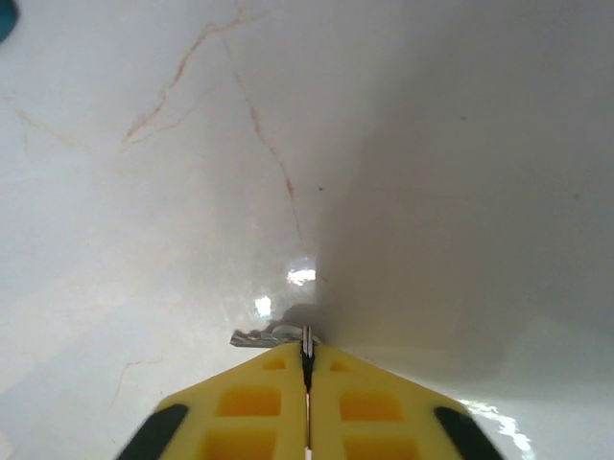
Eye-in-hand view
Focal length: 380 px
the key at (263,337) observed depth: 10.6 cm.
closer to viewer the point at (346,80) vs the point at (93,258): The point at (346,80).
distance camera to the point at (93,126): 9.6 cm.
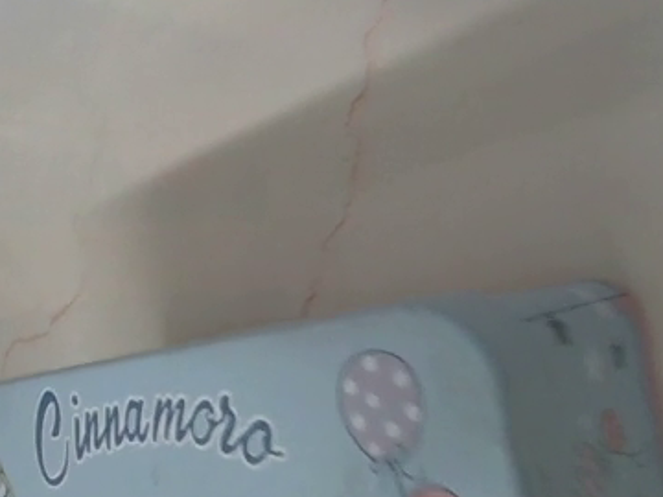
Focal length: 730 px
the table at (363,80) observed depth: 20.0 cm.
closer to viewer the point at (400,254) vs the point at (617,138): The point at (617,138).
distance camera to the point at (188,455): 13.6 cm.
